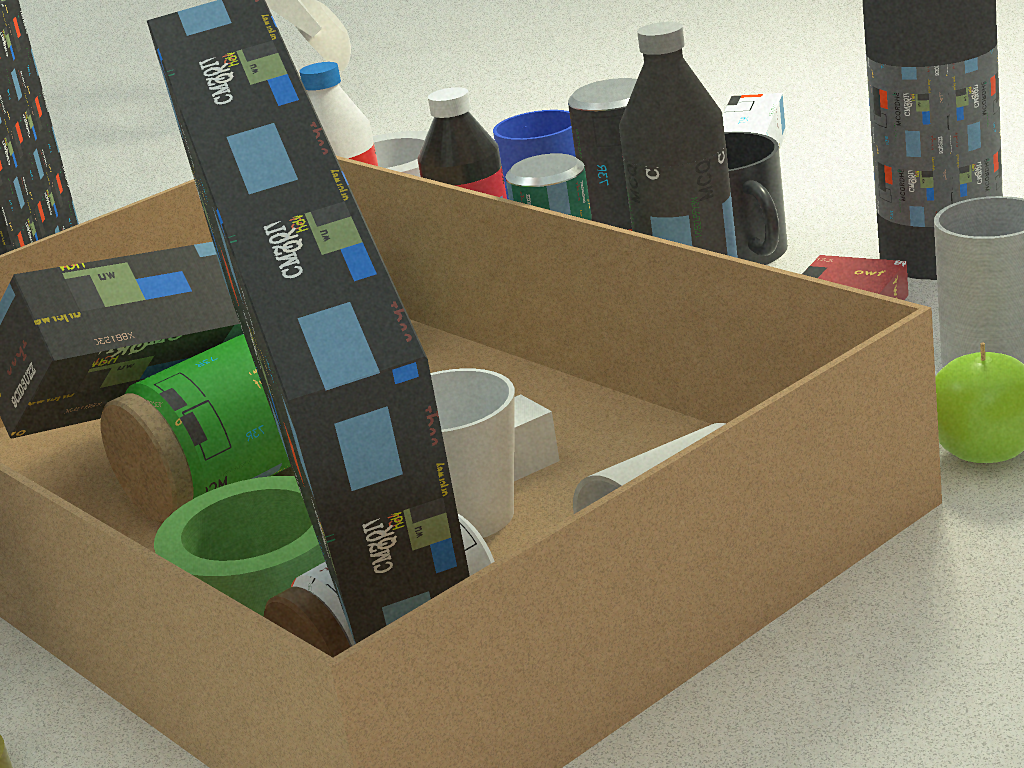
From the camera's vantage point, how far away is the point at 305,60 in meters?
2.068

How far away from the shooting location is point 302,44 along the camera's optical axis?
84.00 inches

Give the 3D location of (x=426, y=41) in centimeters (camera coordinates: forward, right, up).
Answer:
(206.4, -9.6, 38.4)

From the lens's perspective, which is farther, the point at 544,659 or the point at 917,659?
the point at 917,659

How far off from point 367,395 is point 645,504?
0.167 metres

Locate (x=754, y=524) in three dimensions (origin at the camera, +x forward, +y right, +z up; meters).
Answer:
(0.916, 0.121, -0.070)

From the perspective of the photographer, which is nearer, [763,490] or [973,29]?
[763,490]

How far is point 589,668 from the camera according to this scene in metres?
0.859

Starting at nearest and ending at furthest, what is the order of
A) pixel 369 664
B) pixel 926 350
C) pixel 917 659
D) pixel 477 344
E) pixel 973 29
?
pixel 369 664
pixel 917 659
pixel 926 350
pixel 973 29
pixel 477 344

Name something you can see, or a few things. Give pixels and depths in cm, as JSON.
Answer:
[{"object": "bottle", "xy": [675, 149], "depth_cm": 121.0}, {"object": "box", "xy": [315, 313], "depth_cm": 77.5}]

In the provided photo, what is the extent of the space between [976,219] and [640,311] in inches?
8.69

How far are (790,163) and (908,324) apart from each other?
1.969 ft

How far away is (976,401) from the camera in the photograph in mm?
1021

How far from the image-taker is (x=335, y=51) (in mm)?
1793

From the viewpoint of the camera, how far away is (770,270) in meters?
1.047

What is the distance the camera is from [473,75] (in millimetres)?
1915

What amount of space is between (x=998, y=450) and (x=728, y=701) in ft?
0.808

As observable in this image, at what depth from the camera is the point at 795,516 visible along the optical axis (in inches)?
36.88
